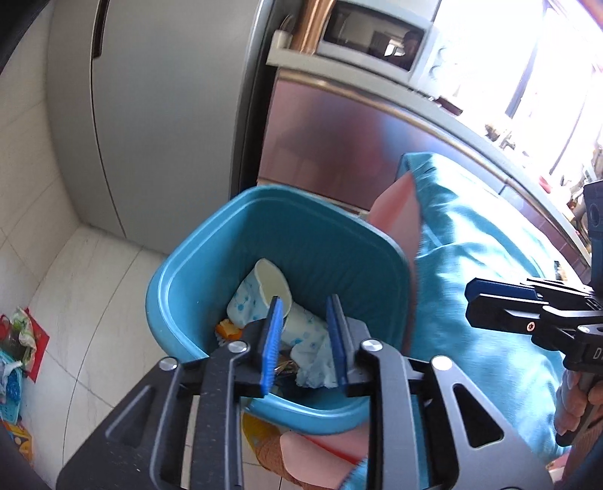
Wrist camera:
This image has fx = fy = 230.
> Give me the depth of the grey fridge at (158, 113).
~41.3 centimeters
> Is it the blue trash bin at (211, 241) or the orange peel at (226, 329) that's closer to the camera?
the blue trash bin
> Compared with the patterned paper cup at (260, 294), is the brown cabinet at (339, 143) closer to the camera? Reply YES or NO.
NO
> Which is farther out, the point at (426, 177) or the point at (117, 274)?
the point at (117, 274)
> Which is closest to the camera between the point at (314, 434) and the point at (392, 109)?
the point at (314, 434)
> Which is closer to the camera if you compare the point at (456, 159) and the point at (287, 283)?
the point at (287, 283)
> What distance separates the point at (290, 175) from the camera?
~62.2 centimeters
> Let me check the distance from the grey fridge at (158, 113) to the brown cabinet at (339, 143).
~45.7 centimeters
